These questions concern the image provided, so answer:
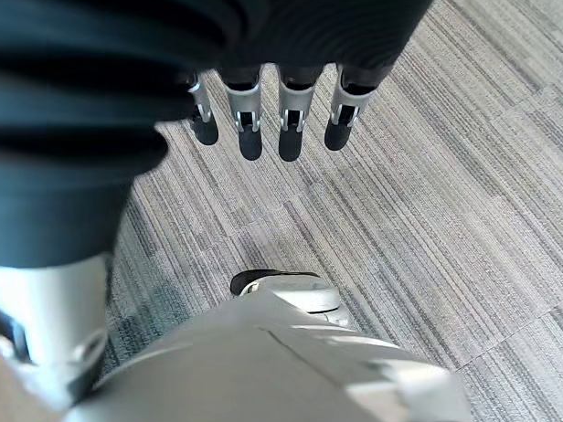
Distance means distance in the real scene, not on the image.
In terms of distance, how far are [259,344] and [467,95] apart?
62.2 cm

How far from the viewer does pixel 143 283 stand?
49.4cm

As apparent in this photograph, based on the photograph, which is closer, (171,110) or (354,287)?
(171,110)

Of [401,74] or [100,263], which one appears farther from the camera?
[401,74]

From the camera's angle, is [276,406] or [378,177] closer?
[276,406]

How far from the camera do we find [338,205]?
51.0cm

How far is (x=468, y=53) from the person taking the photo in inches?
22.26

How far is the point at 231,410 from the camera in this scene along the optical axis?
7.8 cm

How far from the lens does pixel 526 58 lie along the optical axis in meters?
0.552

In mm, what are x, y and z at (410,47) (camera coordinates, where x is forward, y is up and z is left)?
(580, 330, -260)

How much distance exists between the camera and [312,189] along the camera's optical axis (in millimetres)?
523

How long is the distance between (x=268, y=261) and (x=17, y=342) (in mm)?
429

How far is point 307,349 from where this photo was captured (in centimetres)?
12.3

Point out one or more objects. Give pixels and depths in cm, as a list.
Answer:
- floor [426,177]: 51.1 cm

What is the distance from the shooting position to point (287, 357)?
11.2 centimetres

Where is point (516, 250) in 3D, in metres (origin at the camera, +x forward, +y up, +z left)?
(0.470, -0.067, -0.395)

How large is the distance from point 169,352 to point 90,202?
0.076 m

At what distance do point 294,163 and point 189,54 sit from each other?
0.485m
